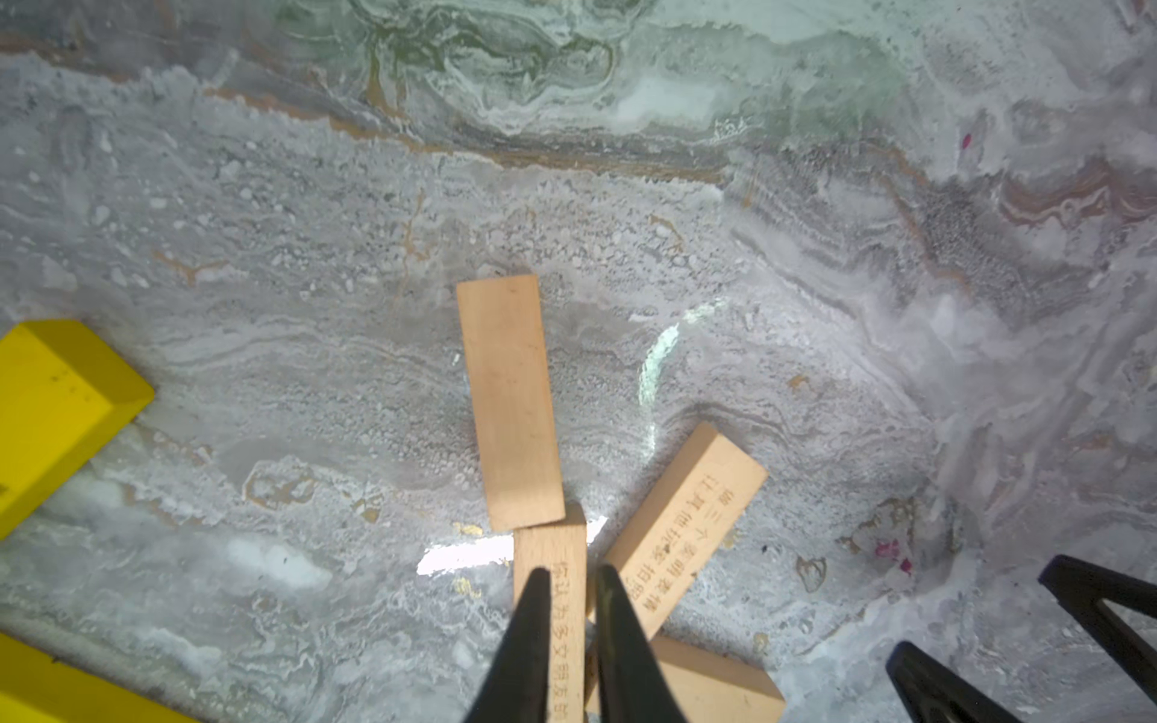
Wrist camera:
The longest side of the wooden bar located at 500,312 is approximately seven centimetres.
